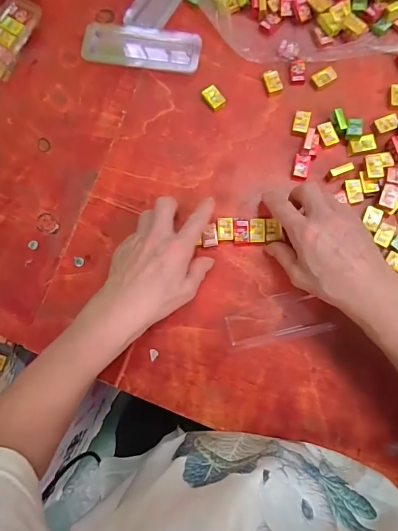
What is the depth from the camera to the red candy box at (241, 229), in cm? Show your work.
Opposite edges: (240, 218), (241, 243)
Real size across the view ≈ 2.6 cm
Apparent size = √((241 − 240)² + (243 − 218)²) = 25 px
Focal length ≈ 360 px
Distance from the camera = focal length × real size ÷ apparent size = 360 × 2.6 ÷ 25 = 37.4 cm
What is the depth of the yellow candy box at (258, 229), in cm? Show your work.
Opposite edges: (257, 218), (257, 243)
Real size across the view ≈ 2.7 cm
Apparent size = 243 − 218 = 25 px
Distance from the camera = focal length × real size ÷ apparent size = 360 × 2.7 ÷ 25 = 38.9 cm
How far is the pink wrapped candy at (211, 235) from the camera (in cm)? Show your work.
Opposite edges: (210, 223), (210, 247)
Real size across the view ≈ 2.6 cm
Apparent size = 247 − 223 = 24 px
Distance from the camera = focal length × real size ÷ apparent size = 360 × 2.6 ÷ 24 = 39.0 cm
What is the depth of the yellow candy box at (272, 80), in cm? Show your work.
Opposite edges: (269, 70), (276, 92)
Real size across the view ≈ 2.7 cm
Apparent size = √((276 − 269)² + (92 − 70)²) = 23 px
Distance from the camera = focal length × real size ÷ apparent size = 360 × 2.7 ÷ 23 = 42.3 cm
